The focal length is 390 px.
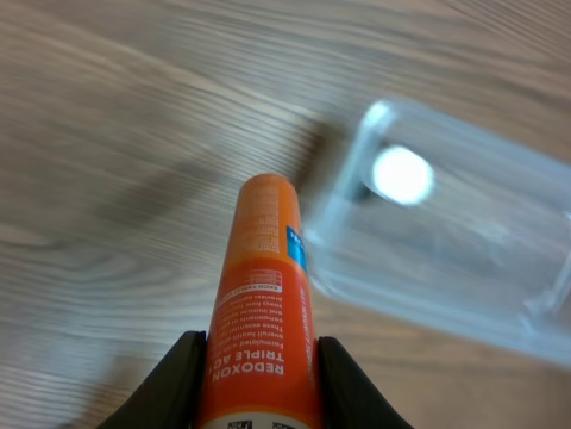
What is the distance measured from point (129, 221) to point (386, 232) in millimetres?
226

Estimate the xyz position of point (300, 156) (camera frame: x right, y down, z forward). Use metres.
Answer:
(0.012, -0.049, 0.328)

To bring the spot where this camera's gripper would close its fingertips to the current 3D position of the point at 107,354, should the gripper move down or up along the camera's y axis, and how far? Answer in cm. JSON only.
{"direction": "down", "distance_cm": 8.8}

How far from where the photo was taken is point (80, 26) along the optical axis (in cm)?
27.1

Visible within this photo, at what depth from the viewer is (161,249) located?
31.8 cm

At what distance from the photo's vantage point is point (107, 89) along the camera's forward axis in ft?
0.930

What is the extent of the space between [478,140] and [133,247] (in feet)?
1.046

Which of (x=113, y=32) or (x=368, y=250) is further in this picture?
(x=368, y=250)

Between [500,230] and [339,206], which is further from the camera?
[500,230]

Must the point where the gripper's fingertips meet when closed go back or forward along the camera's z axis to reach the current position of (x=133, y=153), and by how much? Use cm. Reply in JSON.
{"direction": "forward", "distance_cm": 20.2}

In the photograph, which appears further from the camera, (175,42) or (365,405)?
(175,42)

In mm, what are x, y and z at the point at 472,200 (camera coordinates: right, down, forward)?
(175, -13, 374)

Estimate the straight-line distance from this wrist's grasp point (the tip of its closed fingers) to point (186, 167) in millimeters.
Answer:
237

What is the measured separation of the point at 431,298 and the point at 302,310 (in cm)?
32.6

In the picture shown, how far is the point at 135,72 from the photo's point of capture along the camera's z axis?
0.936 ft

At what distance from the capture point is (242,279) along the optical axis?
0.101 m

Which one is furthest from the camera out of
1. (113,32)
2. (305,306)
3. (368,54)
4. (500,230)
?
(500,230)

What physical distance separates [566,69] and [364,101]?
7.73 inches

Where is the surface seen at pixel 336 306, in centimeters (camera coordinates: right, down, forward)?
(4.7, 8.6, 36.5)

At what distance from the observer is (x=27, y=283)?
0.980ft

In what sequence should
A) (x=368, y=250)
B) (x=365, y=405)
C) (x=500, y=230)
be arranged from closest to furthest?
1. (x=365, y=405)
2. (x=368, y=250)
3. (x=500, y=230)

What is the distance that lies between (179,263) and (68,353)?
0.405 ft

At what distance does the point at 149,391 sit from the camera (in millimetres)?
63

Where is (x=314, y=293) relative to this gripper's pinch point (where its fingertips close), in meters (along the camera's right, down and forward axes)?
(0.034, 0.039, 0.263)

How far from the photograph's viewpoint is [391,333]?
386mm

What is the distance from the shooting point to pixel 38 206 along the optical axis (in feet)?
0.947

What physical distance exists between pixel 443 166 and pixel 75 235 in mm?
323
